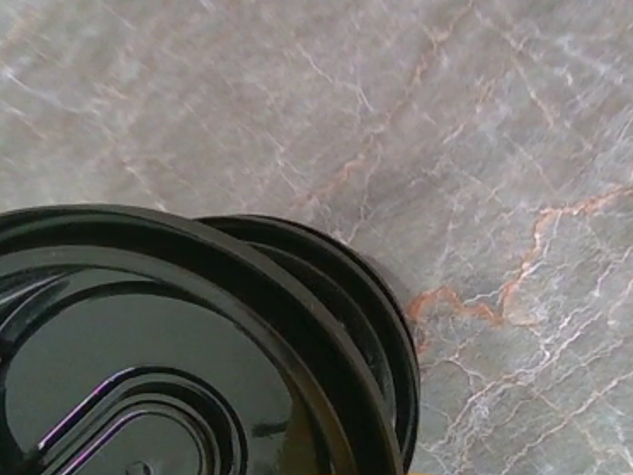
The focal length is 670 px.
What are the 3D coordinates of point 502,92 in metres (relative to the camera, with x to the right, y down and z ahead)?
(0.061, -0.047, 0.213)

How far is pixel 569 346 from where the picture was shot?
200 millimetres

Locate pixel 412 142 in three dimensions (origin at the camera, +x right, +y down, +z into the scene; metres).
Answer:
(0.032, -0.031, 0.217)

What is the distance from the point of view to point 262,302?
9.0 centimetres

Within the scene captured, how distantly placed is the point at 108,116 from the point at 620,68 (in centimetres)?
17.4

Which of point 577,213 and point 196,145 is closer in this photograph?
point 577,213

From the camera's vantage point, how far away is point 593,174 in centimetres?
20.4

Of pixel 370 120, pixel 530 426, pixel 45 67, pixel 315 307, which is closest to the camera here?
pixel 315 307

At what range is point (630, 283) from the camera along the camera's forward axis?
19.8 centimetres

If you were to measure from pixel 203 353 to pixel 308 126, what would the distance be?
0.13m

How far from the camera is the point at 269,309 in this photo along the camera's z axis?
90mm

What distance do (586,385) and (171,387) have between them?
0.14 m

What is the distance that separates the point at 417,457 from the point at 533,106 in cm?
11.8

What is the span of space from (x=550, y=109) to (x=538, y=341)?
0.07 metres

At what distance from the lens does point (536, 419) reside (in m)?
0.20

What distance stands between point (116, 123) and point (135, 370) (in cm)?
14.7

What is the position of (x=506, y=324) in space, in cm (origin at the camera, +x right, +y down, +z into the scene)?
(6.0, 2.7, 20.5)

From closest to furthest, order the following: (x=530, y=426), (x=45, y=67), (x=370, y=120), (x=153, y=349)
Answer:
(x=153, y=349) → (x=530, y=426) → (x=370, y=120) → (x=45, y=67)

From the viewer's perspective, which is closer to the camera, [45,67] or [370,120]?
[370,120]

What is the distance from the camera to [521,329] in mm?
204

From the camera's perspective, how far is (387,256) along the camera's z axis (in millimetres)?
215

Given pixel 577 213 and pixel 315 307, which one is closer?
pixel 315 307

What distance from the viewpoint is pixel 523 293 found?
20.5cm
